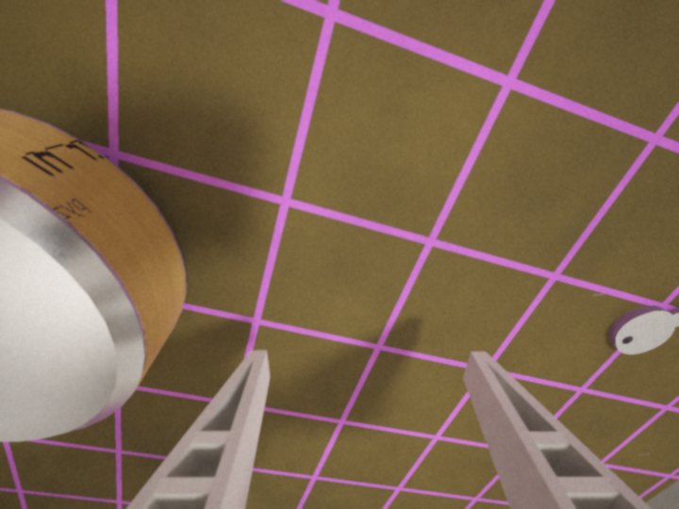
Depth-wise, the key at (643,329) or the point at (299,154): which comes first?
The point at (299,154).
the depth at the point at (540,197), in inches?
4 inches.
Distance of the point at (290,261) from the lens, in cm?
10 centimeters.
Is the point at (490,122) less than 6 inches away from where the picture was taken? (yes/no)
Yes.
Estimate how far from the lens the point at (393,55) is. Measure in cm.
8 centimeters.
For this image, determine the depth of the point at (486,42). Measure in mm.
77 millimeters.
